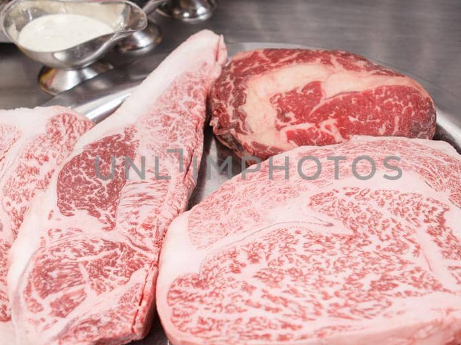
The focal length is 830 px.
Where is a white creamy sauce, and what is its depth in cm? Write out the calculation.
Position in the image: (61, 31)
Edge pixels: (18, 36), (109, 25)
Span in the image = √((109 − 18)² + (36 − 25)²) = 92 px
Actual span ≈ 7.6 cm
Depth = focal length × actual span / span in the image = 830 × 7.6 / 92 = 68.6 cm
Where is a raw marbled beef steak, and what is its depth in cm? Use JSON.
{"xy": [349, 258], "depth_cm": 52.8}
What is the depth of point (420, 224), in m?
0.540
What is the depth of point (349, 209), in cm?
55.0
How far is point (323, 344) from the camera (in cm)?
49.5
